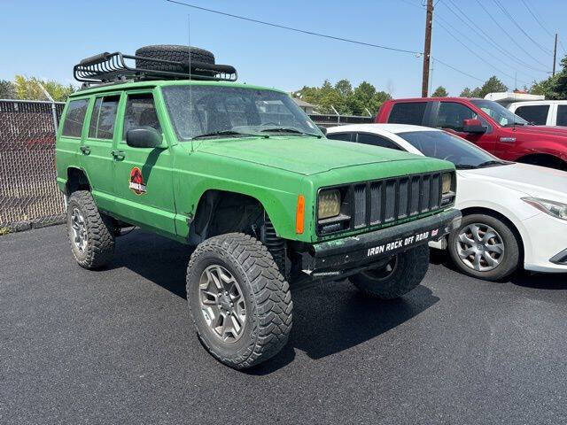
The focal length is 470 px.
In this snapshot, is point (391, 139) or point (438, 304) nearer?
point (438, 304)

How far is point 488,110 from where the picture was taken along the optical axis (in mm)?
8094

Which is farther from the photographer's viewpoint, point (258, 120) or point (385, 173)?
point (258, 120)

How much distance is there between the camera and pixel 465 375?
3260mm

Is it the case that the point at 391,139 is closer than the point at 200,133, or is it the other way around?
the point at 200,133

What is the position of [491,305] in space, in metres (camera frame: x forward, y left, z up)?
(4.47, -1.99, -0.89)

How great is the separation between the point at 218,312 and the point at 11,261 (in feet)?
12.6

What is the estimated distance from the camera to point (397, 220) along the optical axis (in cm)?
337

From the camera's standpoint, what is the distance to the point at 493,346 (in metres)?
3.69

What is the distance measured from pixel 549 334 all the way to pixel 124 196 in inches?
157

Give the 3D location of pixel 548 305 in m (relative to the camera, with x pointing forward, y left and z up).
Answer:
(4.49, -2.55, -0.90)

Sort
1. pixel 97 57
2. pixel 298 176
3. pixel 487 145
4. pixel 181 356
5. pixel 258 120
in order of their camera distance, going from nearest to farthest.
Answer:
pixel 298 176 < pixel 181 356 < pixel 258 120 < pixel 97 57 < pixel 487 145

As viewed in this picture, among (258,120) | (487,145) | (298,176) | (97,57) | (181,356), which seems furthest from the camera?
(487,145)

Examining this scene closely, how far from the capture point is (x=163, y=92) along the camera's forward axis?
159 inches

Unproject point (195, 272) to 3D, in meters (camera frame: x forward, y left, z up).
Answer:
(3.51, 0.66, -0.45)

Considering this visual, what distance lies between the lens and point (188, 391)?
10.0 feet

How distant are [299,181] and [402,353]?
1672 mm

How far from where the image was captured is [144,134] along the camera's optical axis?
3.69 meters

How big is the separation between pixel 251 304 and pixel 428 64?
63.7 ft

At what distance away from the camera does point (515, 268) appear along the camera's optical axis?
488 cm

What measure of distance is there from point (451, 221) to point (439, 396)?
1.43m

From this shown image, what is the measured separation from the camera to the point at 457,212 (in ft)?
13.0

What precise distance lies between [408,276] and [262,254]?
5.75ft
